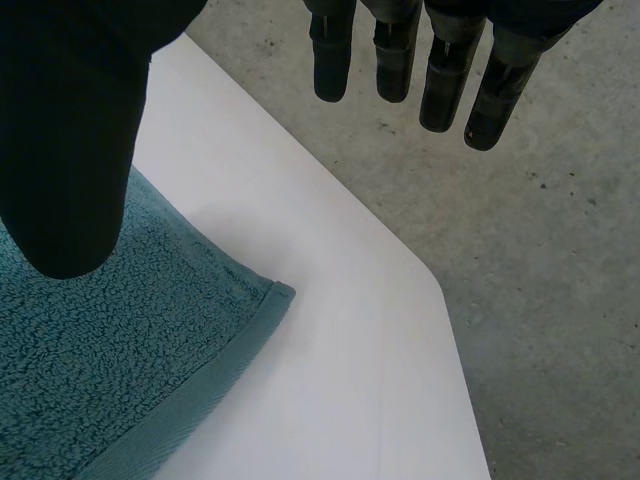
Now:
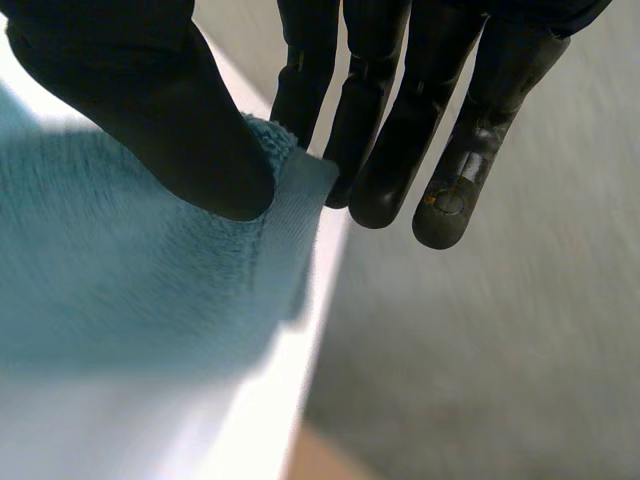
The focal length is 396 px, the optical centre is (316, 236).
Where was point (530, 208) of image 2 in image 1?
[630, 263]
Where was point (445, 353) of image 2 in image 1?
[546, 426]
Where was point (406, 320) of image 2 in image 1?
[499, 392]
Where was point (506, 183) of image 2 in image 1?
[601, 240]
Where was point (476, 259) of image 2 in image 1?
[574, 321]
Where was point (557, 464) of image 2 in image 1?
out of view
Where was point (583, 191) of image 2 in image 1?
out of view
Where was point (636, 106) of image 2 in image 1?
out of view
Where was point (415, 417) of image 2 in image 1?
out of view
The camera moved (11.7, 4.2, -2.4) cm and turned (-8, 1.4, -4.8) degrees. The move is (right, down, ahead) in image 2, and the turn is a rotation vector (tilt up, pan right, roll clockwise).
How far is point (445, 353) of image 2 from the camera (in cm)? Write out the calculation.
Match in image 1: (546, 426)
Lens distortion: small
With the camera's turn undone = (546, 426) rotated by (8, -1.4, 4.8) degrees = (508, 376)
Parallax in x = 508 - 445 = 63 px
Pixels from centre = 508 - 316 = 192 px
Depth = (focal length · move right - pixels from centre · move ahead) / parallax = (396 · 11.7 - 192 · (-2.4)) / 63 = (4633.2 - (-460.8)) / 63 = 5094 / 63 = 80.9 cm
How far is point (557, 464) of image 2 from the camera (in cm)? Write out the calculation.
Match in image 1: out of view, so can't triangulate
Estimated depth ≈ 86.7 cm
